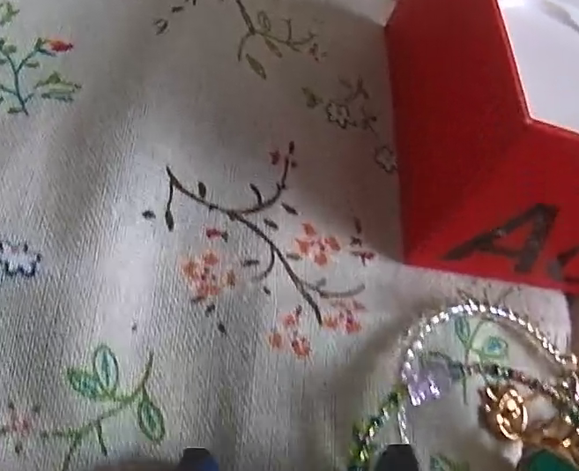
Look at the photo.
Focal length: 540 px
Measured from the camera, the spot at pixel x=241, y=414 is 0.12 metres away.
From the lens, the spot at pixel x=400, y=295 is about 0.15 metres away.
In this image, the depth of the spot at pixel x=180, y=86 is roughly 0.16 metres.
